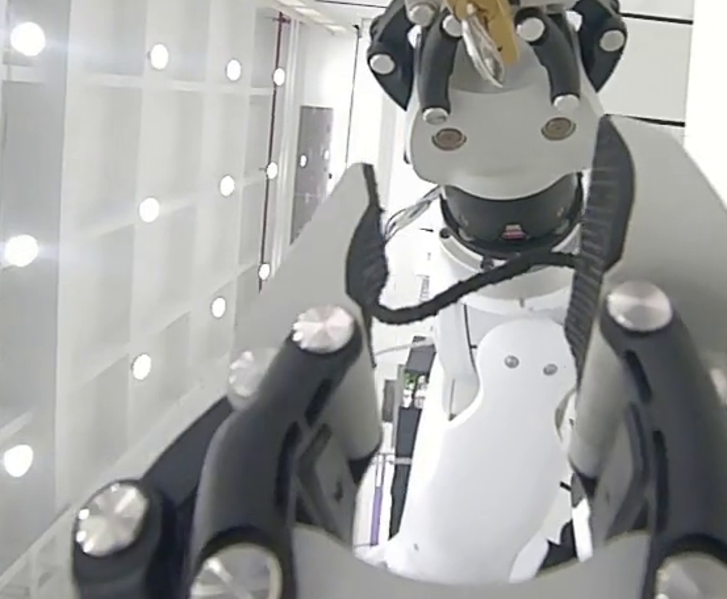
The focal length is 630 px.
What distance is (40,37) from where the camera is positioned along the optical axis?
14.706ft

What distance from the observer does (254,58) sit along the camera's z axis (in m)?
7.001

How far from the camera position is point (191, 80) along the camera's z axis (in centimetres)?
623.4

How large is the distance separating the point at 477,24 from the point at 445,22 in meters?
0.017

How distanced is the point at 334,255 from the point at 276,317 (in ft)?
0.056

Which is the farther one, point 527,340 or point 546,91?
point 527,340

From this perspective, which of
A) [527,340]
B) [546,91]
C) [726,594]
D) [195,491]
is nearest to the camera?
[726,594]

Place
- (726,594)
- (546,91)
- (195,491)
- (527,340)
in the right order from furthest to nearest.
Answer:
(527,340) → (546,91) → (195,491) → (726,594)

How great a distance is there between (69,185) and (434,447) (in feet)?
17.231

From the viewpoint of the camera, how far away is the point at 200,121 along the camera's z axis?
21.392ft

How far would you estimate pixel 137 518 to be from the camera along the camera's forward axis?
0.094 meters

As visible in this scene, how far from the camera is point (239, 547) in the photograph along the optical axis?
8.4 cm

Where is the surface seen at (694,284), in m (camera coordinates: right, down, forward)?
(0.054, -0.002, 0.099)

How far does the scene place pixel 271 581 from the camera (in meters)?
0.081

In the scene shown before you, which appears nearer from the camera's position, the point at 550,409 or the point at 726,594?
the point at 726,594

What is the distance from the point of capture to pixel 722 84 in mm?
482

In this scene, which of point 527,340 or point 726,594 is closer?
point 726,594

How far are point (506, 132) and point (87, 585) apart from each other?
18.6 centimetres

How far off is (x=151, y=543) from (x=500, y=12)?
165 millimetres

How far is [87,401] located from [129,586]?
6330 millimetres

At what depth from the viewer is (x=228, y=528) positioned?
8.6 cm

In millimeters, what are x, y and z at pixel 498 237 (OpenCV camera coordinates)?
(65, -30, 293)

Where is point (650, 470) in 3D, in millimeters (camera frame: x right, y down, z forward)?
(38, 22, 84)
